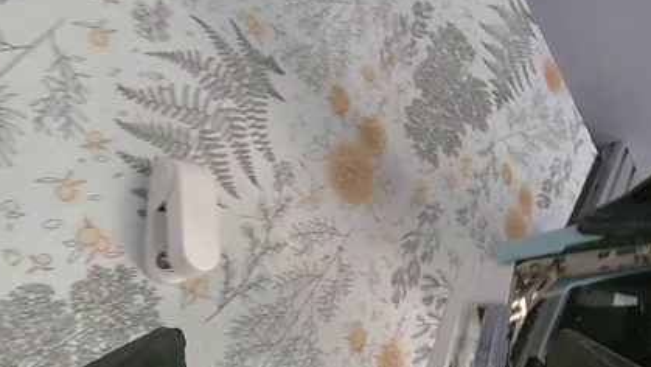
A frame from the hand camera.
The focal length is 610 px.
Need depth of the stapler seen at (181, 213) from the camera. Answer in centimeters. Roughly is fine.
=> 31
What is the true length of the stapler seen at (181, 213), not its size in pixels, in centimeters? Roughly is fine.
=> 6
